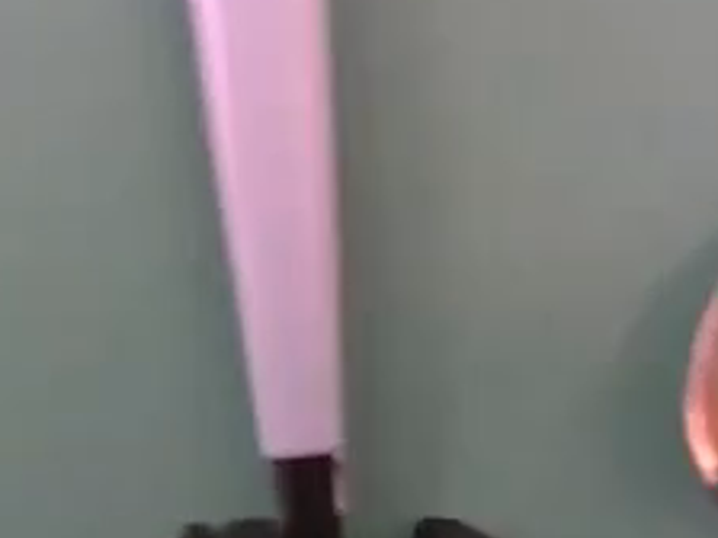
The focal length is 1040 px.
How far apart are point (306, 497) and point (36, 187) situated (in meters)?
0.033

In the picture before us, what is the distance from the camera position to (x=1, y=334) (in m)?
0.083

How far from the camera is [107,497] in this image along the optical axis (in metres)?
0.083

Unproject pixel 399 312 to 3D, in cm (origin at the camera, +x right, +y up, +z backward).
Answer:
(0.3, -0.4, -8.2)

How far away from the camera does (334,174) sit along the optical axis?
8.3 cm

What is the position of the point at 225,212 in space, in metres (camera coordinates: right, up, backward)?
(-0.010, 0.004, -0.081)

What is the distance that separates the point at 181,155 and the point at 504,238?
0.084 ft

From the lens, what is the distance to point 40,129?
0.266 ft

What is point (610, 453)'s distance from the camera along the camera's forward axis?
81 millimetres

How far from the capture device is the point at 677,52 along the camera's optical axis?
0.086 meters

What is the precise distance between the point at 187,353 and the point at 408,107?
0.085 feet

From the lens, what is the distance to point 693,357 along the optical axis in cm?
8.2

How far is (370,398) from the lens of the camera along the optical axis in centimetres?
8.5

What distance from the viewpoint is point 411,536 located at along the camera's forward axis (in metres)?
0.092

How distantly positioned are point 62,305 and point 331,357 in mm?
22

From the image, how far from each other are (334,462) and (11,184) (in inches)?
1.36

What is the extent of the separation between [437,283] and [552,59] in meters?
0.019

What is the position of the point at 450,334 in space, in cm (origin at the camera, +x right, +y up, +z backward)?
(0.7, -0.5, -8.2)
